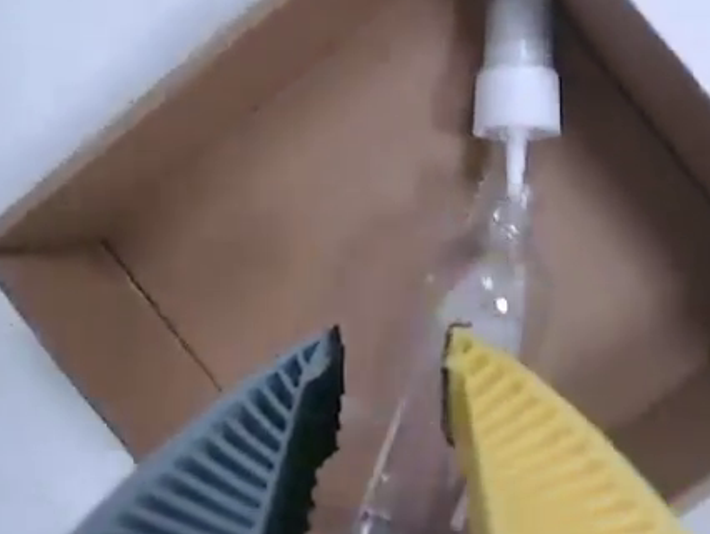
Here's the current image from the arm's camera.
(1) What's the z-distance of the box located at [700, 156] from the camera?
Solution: 8 in
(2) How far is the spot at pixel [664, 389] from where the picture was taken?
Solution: 9 in
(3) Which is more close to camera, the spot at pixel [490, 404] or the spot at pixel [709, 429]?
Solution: the spot at pixel [490, 404]
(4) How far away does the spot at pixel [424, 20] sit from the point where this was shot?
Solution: 9 in
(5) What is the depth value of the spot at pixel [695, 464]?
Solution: 7 in
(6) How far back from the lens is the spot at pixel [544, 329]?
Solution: 9 in
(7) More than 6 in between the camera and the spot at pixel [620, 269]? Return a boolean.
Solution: true
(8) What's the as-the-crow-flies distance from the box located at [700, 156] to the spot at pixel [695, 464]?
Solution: 3 in
